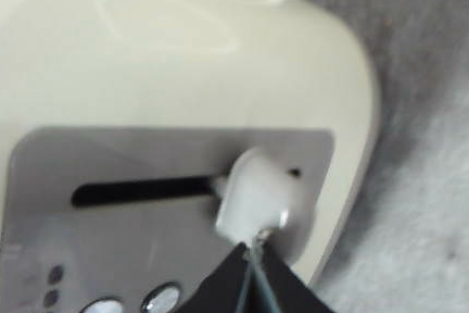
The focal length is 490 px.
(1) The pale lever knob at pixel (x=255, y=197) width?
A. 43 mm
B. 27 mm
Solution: B
